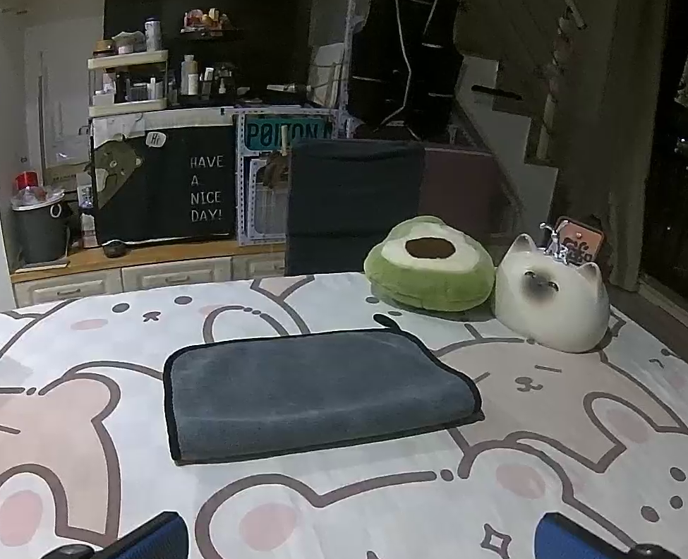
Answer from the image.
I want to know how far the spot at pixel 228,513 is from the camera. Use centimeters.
Somewhere near 37.7 cm.
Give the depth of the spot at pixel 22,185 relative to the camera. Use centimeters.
The depth is 201.1 cm.
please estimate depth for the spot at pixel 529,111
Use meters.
It's roughly 2.394 m from the lens.
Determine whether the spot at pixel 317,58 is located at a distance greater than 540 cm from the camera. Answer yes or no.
no
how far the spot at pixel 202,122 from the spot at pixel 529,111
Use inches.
Looks like 59.2 in.
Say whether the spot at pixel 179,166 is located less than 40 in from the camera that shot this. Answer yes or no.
no
